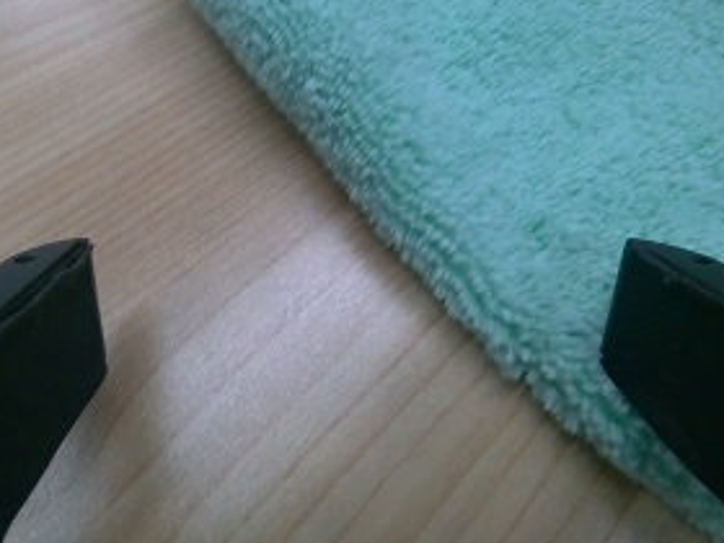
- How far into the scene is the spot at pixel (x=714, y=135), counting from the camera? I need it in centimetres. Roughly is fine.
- Close to 12 cm.
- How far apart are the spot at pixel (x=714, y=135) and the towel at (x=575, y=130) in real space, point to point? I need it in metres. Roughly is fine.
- Roughly 0.03 m in a straight line.
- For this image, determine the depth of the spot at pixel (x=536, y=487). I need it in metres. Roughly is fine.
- I'd say 0.10 m.
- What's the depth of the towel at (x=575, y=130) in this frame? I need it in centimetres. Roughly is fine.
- Approximately 12 cm.
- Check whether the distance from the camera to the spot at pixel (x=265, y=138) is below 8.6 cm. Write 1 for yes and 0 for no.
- 0
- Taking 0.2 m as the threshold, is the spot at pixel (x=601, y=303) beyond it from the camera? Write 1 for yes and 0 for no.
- 0
